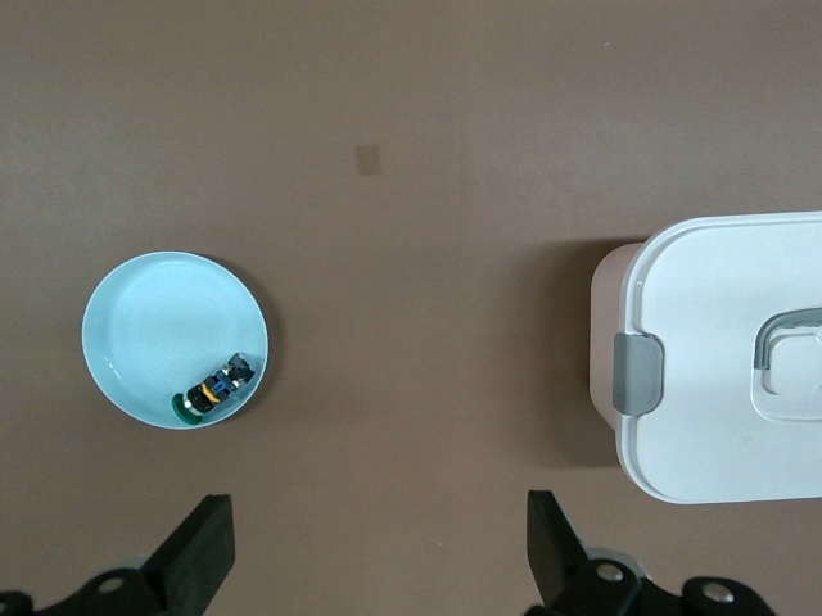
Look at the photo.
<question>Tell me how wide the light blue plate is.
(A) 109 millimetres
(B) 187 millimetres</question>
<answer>B</answer>
